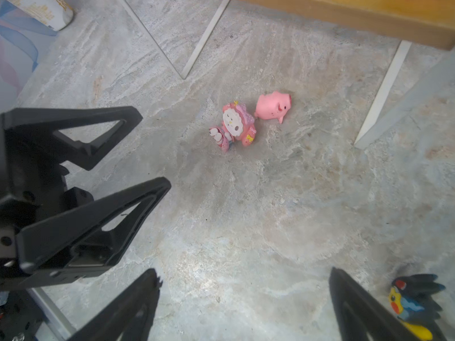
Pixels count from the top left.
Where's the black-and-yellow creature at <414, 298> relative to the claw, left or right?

right

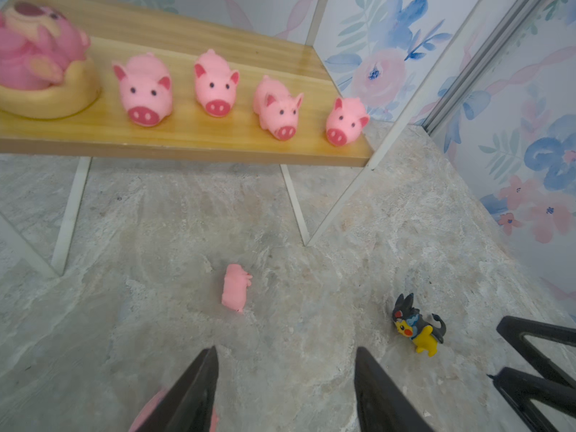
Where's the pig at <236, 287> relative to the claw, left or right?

left

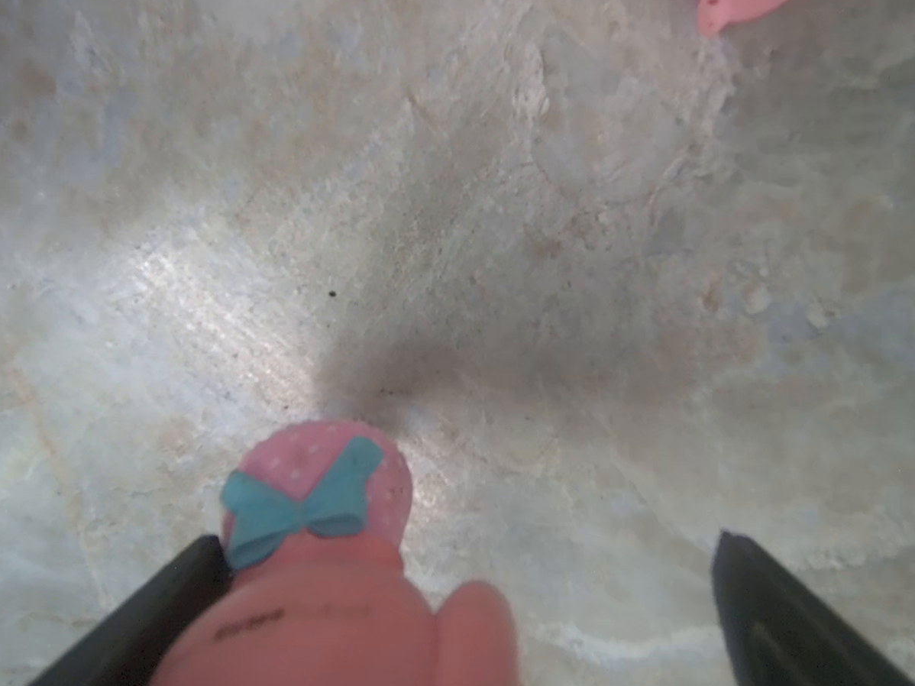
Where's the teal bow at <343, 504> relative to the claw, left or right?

left

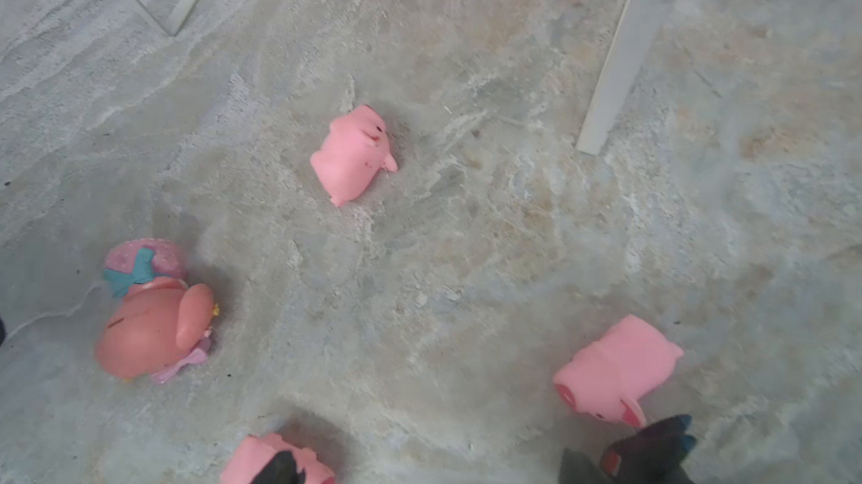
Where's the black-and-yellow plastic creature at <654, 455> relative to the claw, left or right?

right

